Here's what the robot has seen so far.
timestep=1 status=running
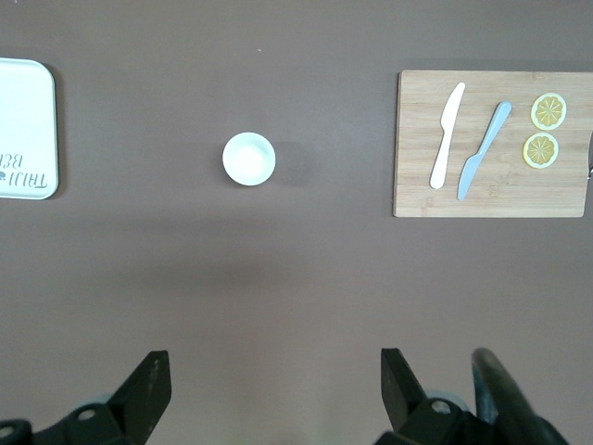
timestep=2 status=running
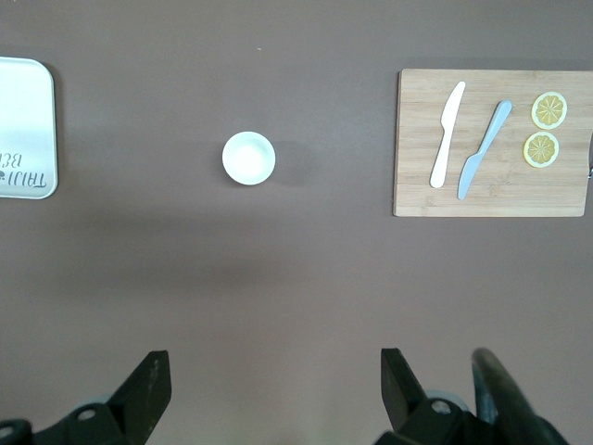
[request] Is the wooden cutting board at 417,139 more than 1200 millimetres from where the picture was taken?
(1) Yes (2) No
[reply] 2
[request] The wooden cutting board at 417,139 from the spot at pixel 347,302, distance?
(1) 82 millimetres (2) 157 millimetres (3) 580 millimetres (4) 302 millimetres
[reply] 4
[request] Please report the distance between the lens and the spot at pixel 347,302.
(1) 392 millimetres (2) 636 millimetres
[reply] 2
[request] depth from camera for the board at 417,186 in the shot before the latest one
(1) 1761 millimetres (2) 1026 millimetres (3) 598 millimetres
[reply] 3
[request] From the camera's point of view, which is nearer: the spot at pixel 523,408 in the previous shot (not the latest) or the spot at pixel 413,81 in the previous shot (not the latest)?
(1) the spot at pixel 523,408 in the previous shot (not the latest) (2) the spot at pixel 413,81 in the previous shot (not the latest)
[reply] 1
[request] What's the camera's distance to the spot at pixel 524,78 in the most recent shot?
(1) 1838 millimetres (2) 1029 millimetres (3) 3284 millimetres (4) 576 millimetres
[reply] 4
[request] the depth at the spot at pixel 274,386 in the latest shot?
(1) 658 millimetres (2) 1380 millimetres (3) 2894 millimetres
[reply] 1
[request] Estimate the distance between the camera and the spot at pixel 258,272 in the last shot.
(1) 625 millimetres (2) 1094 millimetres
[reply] 1
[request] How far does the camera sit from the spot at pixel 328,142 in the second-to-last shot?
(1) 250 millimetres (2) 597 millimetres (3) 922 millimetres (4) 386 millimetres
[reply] 2
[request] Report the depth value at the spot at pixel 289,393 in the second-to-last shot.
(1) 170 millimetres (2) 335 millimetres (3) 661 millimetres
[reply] 3
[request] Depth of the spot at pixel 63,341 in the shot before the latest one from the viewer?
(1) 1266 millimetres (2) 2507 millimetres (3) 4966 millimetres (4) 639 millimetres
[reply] 4
